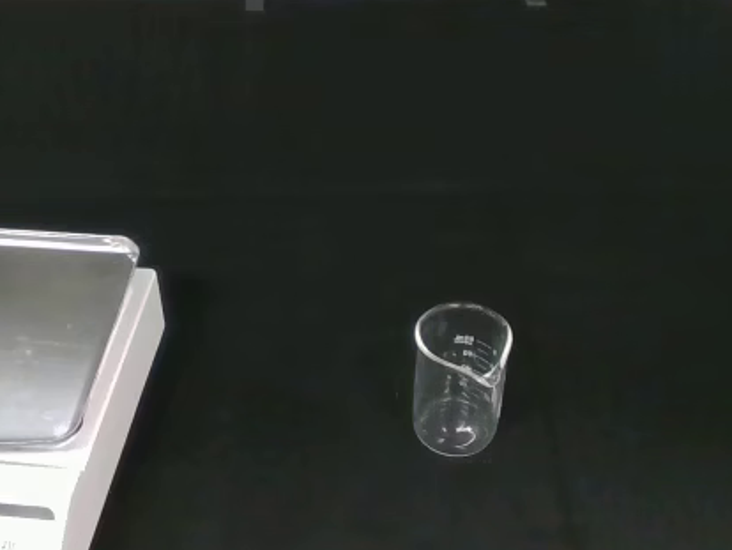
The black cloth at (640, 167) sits 84.0 centimetres from the camera.
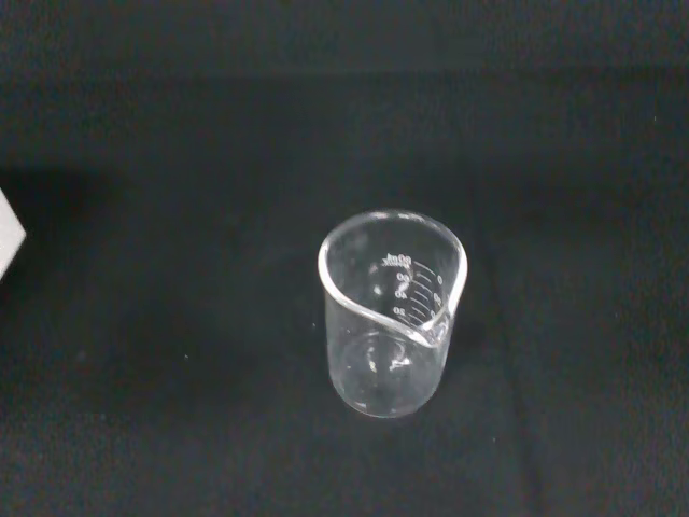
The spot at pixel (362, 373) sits 26.9 centimetres from the camera.
